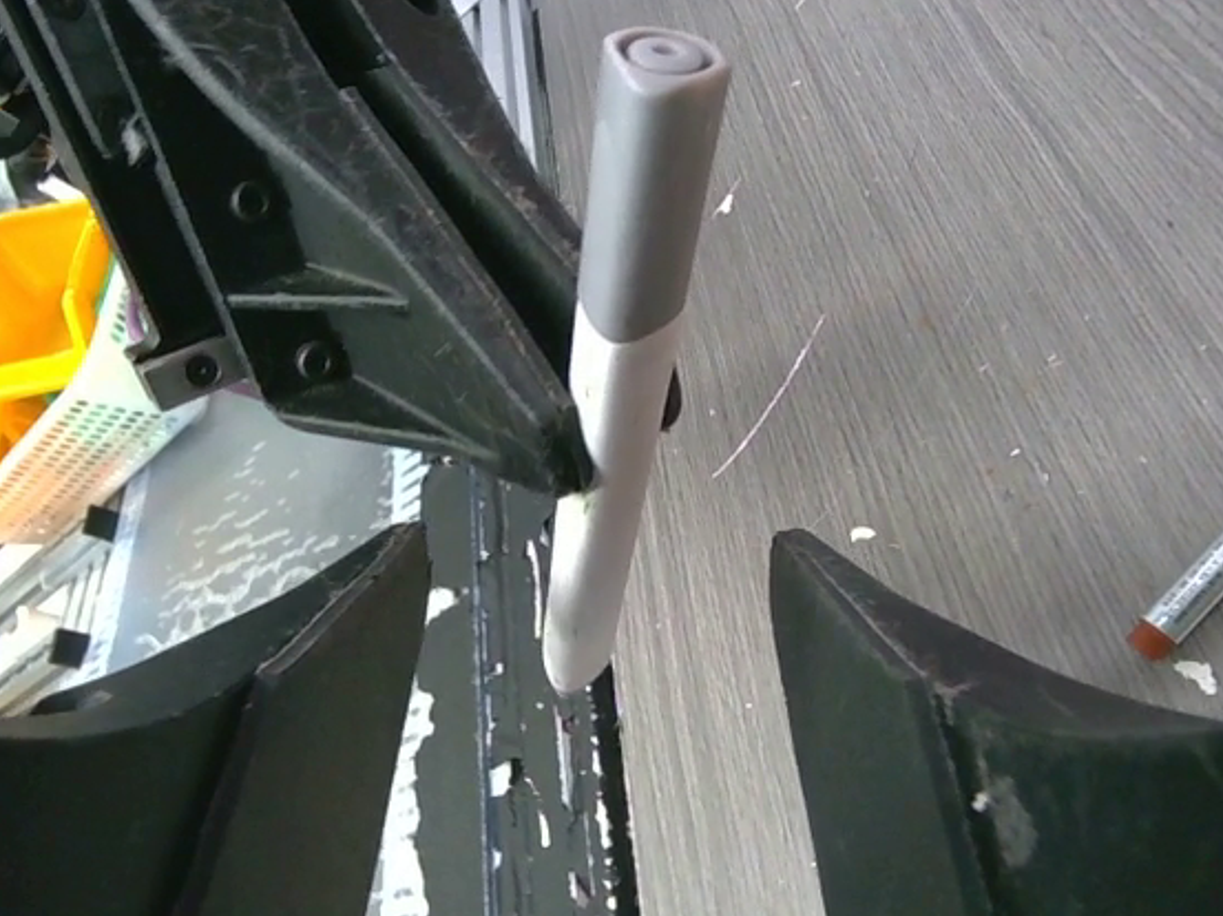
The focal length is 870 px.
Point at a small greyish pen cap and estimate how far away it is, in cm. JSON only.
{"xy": [662, 85], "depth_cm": 8.0}
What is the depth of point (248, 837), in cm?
7.6
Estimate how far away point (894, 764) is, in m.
0.086
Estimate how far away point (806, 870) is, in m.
0.271
